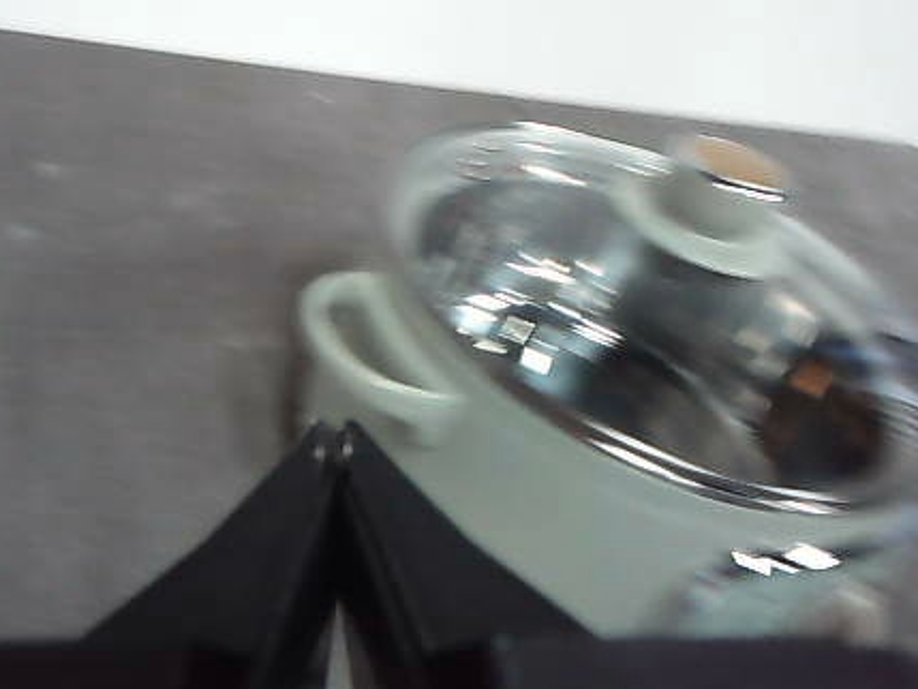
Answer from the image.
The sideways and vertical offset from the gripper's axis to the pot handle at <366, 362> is 1.1 centimeters right and 8.2 centimeters down.
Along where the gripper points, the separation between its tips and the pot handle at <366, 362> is 19.1 centimeters.
